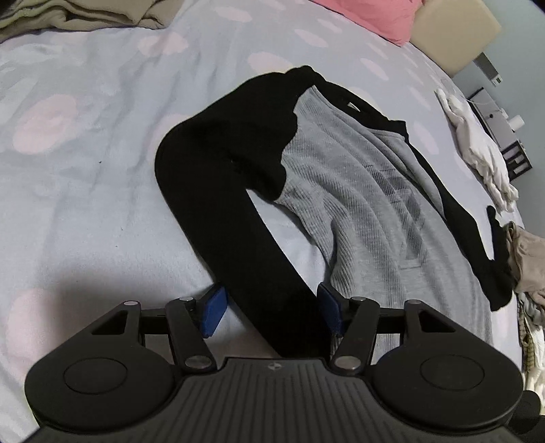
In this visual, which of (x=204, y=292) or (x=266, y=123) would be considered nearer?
(x=204, y=292)

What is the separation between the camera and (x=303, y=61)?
1.021 ft

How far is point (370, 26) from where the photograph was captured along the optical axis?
2.030ft

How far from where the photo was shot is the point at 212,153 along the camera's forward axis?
7.01 inches

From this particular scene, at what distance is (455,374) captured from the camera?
4.5 centimetres

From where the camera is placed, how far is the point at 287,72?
25.7cm

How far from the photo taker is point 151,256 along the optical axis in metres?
0.144

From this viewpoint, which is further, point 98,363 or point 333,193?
point 333,193

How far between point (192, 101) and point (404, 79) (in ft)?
1.775

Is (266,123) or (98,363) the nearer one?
(98,363)

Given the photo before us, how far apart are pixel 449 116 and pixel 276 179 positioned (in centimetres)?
62.6

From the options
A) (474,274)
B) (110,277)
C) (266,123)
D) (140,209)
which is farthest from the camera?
(474,274)

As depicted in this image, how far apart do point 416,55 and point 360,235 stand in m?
1.049

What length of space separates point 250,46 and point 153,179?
9.86 inches

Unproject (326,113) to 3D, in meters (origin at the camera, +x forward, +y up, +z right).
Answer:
(0.268, 0.131, 0.061)

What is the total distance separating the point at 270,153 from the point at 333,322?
0.141 metres

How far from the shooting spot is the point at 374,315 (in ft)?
0.279

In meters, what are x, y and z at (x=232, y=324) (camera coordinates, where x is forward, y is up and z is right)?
(0.146, -0.059, -0.025)

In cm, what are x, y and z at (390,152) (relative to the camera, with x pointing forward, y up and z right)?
(27.5, 9.0, 14.1)

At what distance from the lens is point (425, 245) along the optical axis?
24.7 centimetres

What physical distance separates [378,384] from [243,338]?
10.8 cm

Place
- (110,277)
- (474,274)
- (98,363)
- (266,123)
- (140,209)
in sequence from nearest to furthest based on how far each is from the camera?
(98,363) → (110,277) → (140,209) → (266,123) → (474,274)

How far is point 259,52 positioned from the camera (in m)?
0.280
